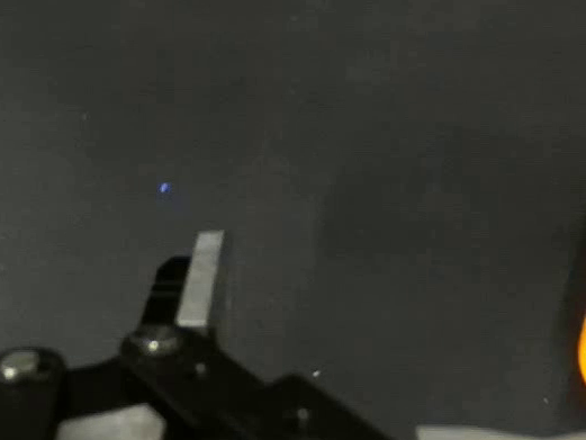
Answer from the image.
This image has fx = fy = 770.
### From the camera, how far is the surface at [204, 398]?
101 mm

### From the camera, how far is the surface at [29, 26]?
177 mm

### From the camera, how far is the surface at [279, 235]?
183 mm

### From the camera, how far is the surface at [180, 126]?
179 mm

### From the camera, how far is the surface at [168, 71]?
174 mm

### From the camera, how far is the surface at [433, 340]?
185 mm

